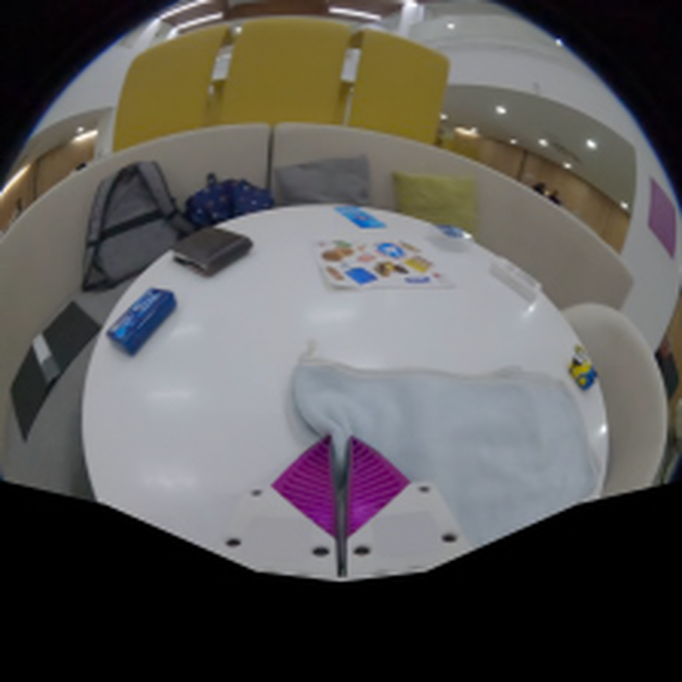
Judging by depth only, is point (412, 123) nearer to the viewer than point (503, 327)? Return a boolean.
False
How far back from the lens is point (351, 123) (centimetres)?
99.3 cm or so.
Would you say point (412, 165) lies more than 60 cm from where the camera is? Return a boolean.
True
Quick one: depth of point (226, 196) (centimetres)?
83.9 cm, roughly.
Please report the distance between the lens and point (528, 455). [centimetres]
Looks like 18.6 cm.
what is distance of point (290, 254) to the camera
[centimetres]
Looks like 40.7 cm.
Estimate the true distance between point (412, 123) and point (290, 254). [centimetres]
My estimate is 132.0 cm.
